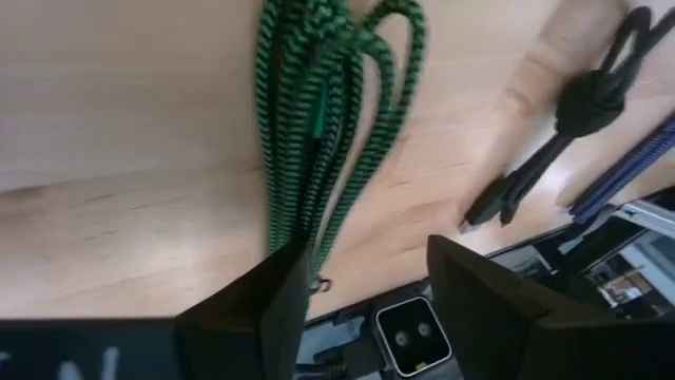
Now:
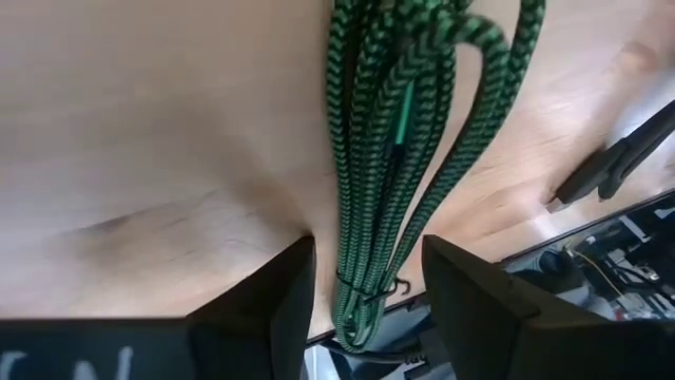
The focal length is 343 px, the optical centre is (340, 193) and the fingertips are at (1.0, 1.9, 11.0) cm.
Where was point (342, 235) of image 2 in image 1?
[270, 223]
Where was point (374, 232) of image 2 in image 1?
[298, 222]
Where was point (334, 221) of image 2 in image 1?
[260, 217]
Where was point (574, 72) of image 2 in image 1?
[468, 107]
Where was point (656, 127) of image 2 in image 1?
[534, 164]
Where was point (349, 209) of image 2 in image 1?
[275, 196]
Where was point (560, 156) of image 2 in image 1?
[466, 181]
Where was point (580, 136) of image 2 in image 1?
[481, 165]
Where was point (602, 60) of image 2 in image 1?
[489, 100]
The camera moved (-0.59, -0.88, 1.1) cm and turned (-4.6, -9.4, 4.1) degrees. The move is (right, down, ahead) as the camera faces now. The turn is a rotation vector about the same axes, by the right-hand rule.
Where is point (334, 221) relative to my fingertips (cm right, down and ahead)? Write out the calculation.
Same point in image 1: (260, 217)
Lens distortion: small
Corrected for the turn = (260, 217) rotated by (4.6, 9.4, -4.1) degrees = (319, 193)
Shift in y = 193 - 221 = -28 px
Pixels from centre = 193 - 193 = 0 px
Depth = (focal length * move down - pixels from centre * move ahead) / shift = (343 * (-0.88) - 0 * 1.1) / (-28) = (-301.84 - 0) / (-28) = -301.84 / (-28) = 10.8 cm
Right of the camera = (x - centre x) * depth / focal length = (334 - 340) * 10.8 / 343 = -0.2 cm
Down from the camera = (y - centre y) * depth / focal length = (221 - 193) * 10.8 / 343 = 0.9 cm
Offset = (right, down, depth) - fingertips = (-0.2, 0.9, 10.8) - (1.0, 1.9, 11.0) = (-1.2, -1.0, -0.2) cm
If I closed now, would that point be between the fingertips? maybe
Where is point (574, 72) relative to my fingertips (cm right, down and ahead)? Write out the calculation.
Same point in image 1: (468, 107)
Lens distortion: small
Corrected for the turn = (468, 107) rotated by (4.6, 9.4, -4.1) degrees = (533, 57)
Shift in x = 533 - 574 = -41 px
Pixels from centre = 533 - 340 = 193 px
Depth = (focal length * move right - pixels from centre * move ahead) / shift = (343 * (-0.59) - 193 * 1.1) / (-41) = (-202.37 - 212.3) / (-41) = -414.67 / (-41) = 10.1 cm
Right of the camera = (x - centre x) * depth / focal length = (574 - 340) * 10.1 / 343 = 6.9 cm
Down from the camera = (y - centre y) * depth / focal length = (72 - 193) * 10.1 / 343 = -3.6 cm
Offset = (right, down, depth) - fingertips = (6.9, -3.6, 10.1) - (1.0, 1.9, 11.0) = (5.9, -5.5, -0.9) cm
If I closed now, would that point be between the fingertips? no
